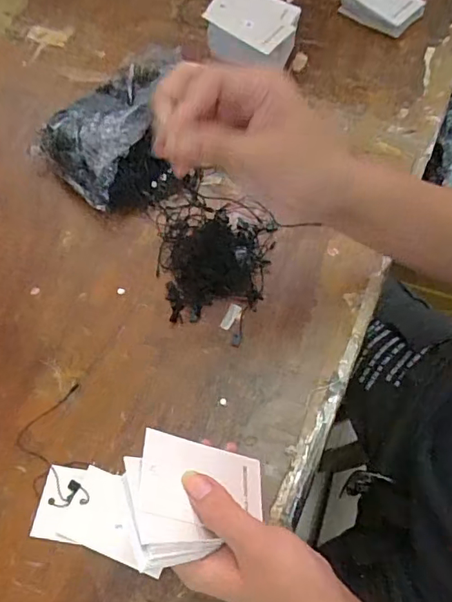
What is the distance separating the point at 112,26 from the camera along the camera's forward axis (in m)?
0.610

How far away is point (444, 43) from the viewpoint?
58.0cm

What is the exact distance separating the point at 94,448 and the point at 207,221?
0.221 m

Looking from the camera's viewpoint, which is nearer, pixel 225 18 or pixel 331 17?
pixel 225 18

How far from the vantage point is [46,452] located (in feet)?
1.260

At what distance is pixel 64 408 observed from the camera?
1.306 feet

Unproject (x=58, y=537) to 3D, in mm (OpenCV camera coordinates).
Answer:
(-118, 168, 353)

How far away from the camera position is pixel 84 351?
1.386 ft

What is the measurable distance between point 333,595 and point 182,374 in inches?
7.86

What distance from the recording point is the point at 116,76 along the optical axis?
51.8 cm

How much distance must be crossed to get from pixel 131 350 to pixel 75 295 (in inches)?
2.93

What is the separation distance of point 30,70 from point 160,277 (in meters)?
0.298

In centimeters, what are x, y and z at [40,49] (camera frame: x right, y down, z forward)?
(-20.0, -27.0, 59.3)

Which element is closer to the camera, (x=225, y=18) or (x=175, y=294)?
(x=175, y=294)

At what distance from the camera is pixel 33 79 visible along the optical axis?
0.571 meters

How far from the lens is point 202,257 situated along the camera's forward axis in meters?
0.450

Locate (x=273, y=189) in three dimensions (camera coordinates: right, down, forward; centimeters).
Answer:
(2.9, -6.5, 31.1)

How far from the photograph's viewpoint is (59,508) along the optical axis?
0.362 m

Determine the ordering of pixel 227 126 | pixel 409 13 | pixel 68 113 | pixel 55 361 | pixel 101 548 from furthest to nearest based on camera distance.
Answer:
1. pixel 409 13
2. pixel 68 113
3. pixel 55 361
4. pixel 101 548
5. pixel 227 126

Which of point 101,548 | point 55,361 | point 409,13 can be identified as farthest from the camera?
point 409,13

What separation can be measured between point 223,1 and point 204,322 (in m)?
0.330

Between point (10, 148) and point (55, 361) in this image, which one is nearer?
point (55, 361)

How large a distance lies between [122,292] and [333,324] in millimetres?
182
